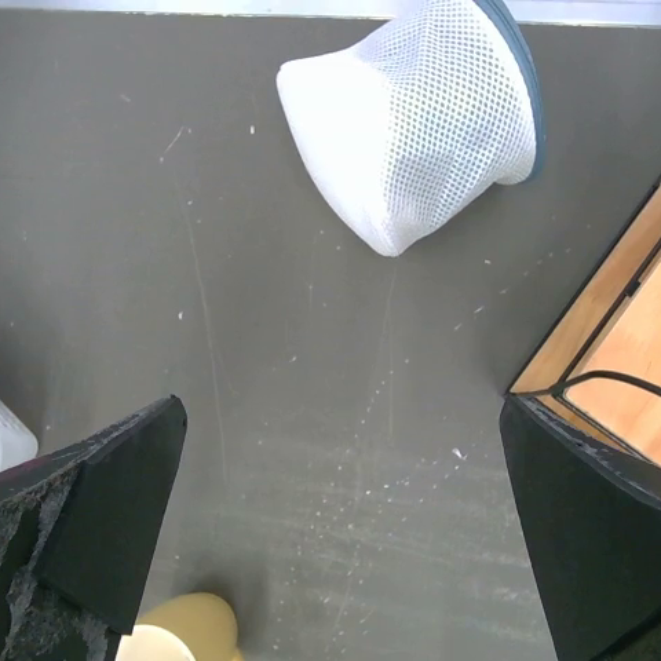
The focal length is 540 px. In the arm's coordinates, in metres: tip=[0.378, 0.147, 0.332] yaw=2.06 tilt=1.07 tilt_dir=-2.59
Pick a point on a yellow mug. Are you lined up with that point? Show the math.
Yellow mug: pixel (192, 627)
Spot straight below the gripper: (392, 428)
Error right in the image ≈ -0.140 m
Error up in the image ≈ -0.140 m
Image right, in the arm's axes = (cos(yaw), sin(yaw)) = (cos(2.06), sin(2.06)) = (-0.470, 0.883)
Image up, in the arm's axes = (-sin(yaw), cos(yaw)) = (-0.883, -0.470)
Move = error right × image right + error up × image up = -0.140 × (-0.470, 0.883) + (-0.140) × (-0.883, -0.470) = (0.189, -0.058) m
Target = tip + move = (0.378, 0.147) + (0.189, -0.058) = (0.567, 0.089) m
Length of the move = √(0.189² + (-0.058)²) = 0.198 m
Lined up (within 0.02 m)? 0.198 ≥ 0.02, so no
